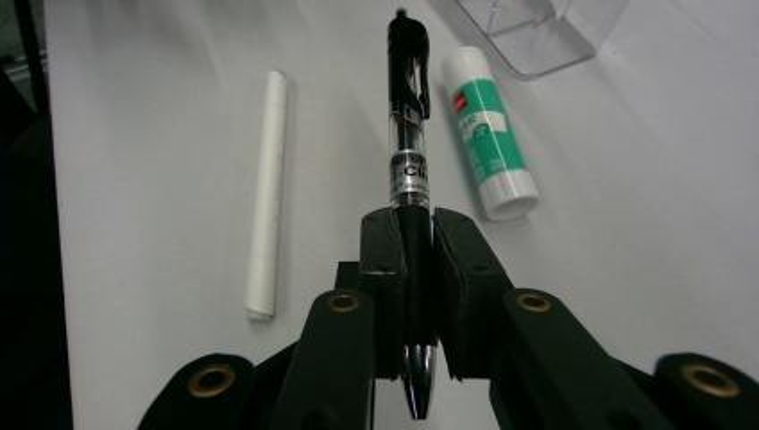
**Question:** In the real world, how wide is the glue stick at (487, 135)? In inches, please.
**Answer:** 0.9 inches

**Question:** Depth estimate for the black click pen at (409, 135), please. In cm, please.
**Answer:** 11.0 centimeters

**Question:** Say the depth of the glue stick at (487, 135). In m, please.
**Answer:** 0.190 meters

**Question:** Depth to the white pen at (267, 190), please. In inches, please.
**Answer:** 7.6 inches

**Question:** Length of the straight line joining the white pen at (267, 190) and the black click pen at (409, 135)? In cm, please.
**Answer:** 10.5 centimeters

